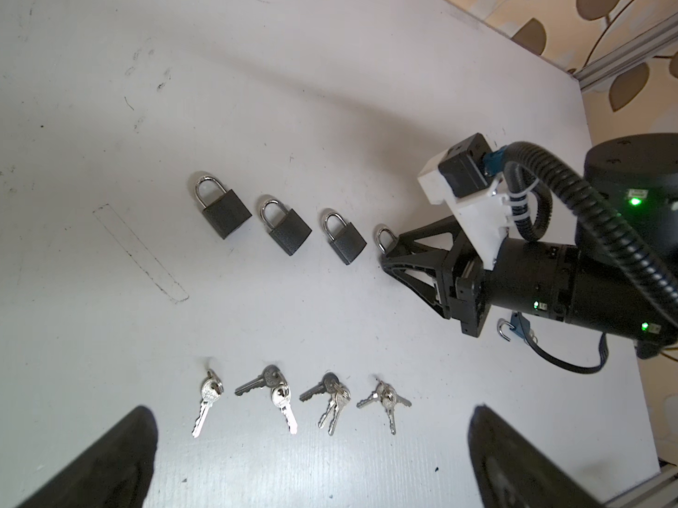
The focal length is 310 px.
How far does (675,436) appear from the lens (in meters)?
0.605

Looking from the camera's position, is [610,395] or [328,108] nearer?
[328,108]

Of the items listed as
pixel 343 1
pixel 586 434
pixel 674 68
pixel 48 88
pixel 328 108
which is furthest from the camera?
pixel 674 68

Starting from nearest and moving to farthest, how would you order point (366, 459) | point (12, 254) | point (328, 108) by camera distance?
point (12, 254) → point (366, 459) → point (328, 108)

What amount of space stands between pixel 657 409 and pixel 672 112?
20.48 inches

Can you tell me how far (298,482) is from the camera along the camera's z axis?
10.29 inches

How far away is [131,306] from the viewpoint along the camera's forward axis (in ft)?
0.718

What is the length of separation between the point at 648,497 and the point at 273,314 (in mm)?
664

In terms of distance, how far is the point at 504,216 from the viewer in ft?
0.779

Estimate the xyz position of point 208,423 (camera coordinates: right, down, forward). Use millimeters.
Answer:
(-101, 122, 233)

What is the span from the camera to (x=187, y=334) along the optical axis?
0.236m

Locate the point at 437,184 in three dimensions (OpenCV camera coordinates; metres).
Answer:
(0.072, -0.049, 0.239)

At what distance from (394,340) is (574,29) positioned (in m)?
0.686

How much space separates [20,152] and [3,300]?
0.097 m

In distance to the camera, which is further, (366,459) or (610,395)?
(610,395)

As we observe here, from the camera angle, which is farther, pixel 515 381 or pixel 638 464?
pixel 638 464

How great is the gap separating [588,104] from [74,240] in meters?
0.976

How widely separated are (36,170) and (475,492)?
495mm

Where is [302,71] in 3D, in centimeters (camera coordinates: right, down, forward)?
(-4.2, -18.8, 33.6)

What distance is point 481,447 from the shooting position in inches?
3.54

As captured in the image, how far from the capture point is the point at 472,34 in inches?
20.76

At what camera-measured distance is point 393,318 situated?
0.341 metres

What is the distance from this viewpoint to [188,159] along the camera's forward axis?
25.7cm
